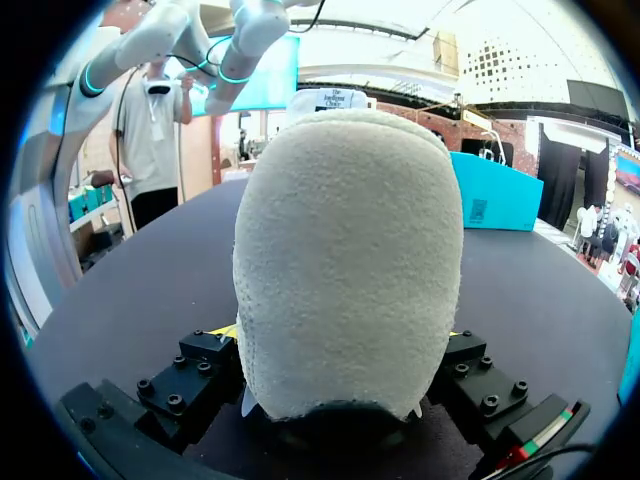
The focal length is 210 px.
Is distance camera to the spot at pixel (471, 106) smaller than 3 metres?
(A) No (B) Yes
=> A
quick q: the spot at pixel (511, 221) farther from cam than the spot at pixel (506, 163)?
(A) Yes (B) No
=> B
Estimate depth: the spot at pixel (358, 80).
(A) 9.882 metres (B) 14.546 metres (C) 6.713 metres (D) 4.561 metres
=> D
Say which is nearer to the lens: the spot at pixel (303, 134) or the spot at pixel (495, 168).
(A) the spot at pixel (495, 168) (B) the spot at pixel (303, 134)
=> B
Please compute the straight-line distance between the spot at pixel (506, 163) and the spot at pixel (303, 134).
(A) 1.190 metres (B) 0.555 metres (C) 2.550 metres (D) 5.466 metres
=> D
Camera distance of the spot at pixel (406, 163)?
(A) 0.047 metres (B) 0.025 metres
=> A
